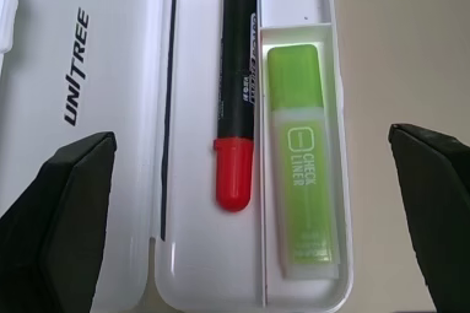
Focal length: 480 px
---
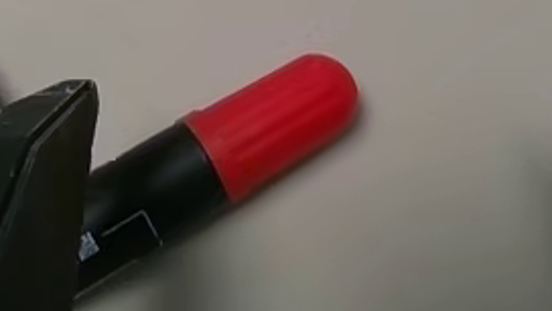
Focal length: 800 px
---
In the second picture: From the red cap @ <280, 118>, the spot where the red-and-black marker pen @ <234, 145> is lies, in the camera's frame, 0.9cm left, 0.5cm down and 0.4cm back.
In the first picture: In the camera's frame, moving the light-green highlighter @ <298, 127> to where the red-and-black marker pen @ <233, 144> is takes 3.0cm left, 0.8cm down and 0.1cm back.
